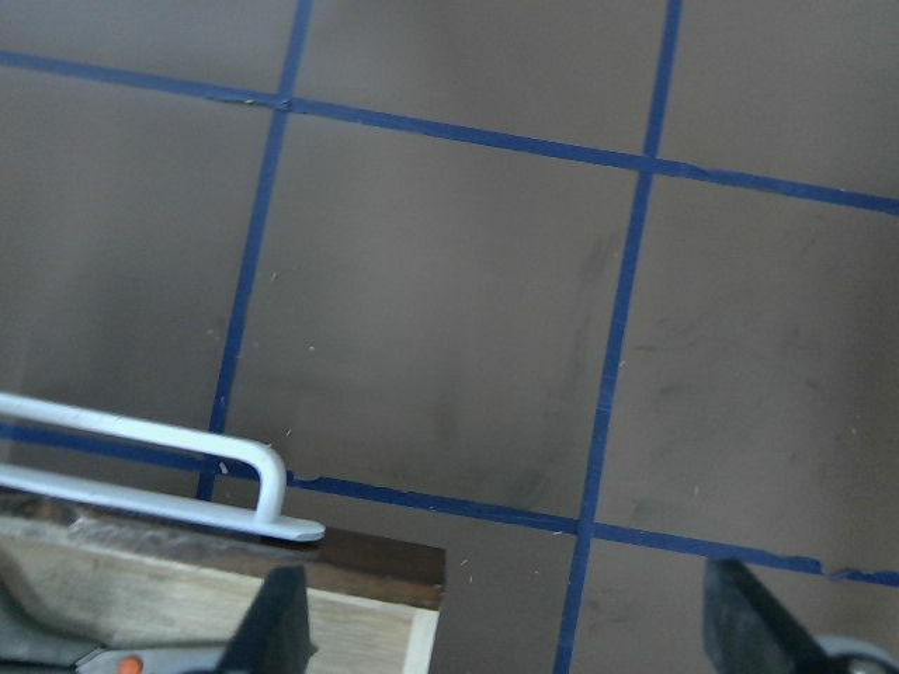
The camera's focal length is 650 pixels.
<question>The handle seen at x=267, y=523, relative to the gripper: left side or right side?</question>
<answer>Left</answer>
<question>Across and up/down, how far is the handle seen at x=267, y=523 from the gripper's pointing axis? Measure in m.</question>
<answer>Left 0.089 m / down 0.029 m</answer>
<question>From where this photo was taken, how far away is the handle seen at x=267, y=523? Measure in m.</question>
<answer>Approx. 0.269 m</answer>
